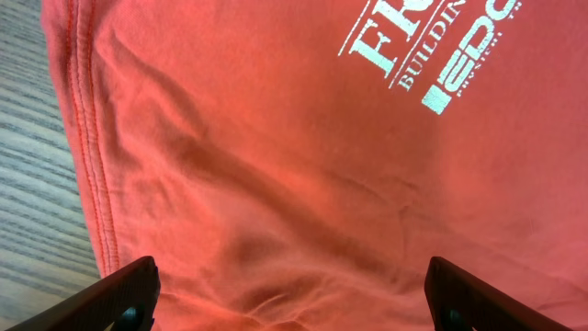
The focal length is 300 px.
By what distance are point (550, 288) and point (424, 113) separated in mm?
182

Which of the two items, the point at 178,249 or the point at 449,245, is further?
the point at 449,245

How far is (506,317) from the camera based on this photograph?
0.061 meters

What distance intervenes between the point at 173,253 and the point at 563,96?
0.238 m

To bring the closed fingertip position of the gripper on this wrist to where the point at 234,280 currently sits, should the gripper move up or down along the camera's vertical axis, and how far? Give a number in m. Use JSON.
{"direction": "down", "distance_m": 0.036}

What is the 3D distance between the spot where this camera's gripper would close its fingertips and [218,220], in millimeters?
80

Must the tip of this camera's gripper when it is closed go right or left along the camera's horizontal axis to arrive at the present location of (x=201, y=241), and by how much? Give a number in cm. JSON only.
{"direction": "left", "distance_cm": 5.1}

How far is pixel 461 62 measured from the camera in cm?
15.2

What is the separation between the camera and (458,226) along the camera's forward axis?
18.9 centimetres

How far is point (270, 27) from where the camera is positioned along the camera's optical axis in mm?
133

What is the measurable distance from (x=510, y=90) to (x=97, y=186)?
0.222m

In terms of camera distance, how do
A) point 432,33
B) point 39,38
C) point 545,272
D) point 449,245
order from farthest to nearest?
point 545,272 → point 449,245 → point 432,33 → point 39,38

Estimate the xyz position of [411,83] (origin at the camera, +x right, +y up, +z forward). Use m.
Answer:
(0.059, 0.042, 0.152)

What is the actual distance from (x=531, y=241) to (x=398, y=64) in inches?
6.31

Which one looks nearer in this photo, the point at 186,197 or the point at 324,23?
the point at 324,23

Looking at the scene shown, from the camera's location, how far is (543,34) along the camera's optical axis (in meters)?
0.153

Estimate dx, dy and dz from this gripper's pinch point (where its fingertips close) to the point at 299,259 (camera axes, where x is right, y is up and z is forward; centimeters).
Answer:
(0.4, -2.3, 8.6)

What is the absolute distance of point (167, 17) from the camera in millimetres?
126

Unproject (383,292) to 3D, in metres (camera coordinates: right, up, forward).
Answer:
(0.059, -0.085, 0.199)

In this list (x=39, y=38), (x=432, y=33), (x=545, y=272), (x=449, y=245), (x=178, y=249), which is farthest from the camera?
(x=545, y=272)

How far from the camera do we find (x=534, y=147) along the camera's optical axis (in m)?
0.177

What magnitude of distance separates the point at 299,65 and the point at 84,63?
0.308 feet

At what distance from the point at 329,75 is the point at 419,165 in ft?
0.241

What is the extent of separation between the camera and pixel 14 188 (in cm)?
14.3

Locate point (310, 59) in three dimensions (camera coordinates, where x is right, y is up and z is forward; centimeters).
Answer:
(0.7, 5.0, 14.0)

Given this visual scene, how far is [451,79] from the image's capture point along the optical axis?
15.4cm

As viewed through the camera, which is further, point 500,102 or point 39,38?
point 500,102
